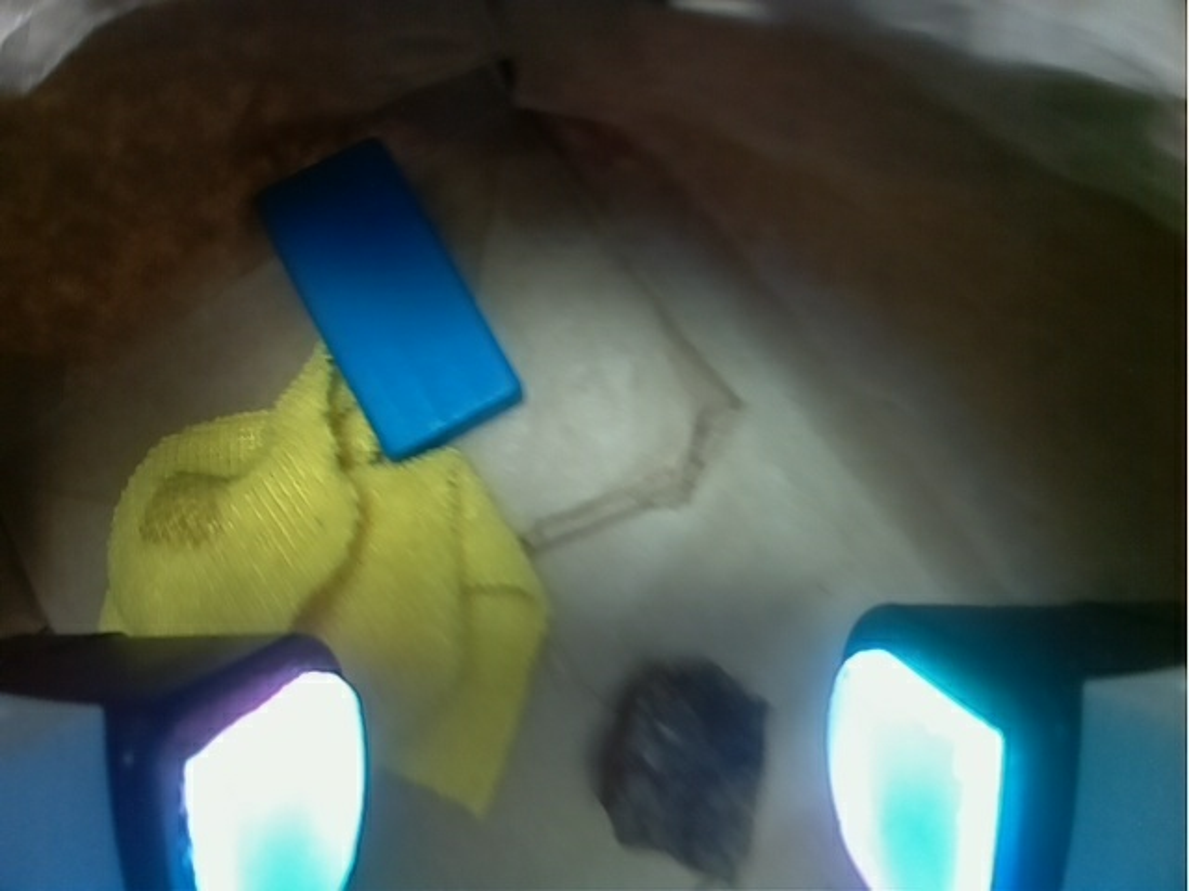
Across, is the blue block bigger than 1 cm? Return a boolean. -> true
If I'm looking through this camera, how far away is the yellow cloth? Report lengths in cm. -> 9.9 cm
